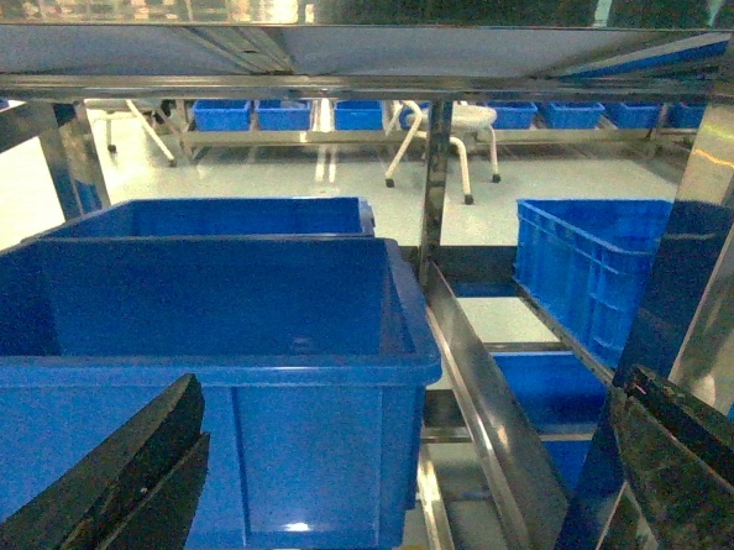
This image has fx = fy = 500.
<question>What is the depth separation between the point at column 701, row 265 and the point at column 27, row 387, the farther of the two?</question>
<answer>Approx. 106 mm.</answer>
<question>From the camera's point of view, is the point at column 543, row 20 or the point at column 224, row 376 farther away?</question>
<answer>The point at column 224, row 376.</answer>
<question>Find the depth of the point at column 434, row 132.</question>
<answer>Approx. 902 mm.</answer>
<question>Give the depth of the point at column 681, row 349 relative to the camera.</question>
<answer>Approx. 221 mm.</answer>
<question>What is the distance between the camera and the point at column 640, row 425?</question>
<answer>Approx. 93 mm.</answer>
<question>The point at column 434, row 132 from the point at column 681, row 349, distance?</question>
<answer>Approx. 740 mm.</answer>
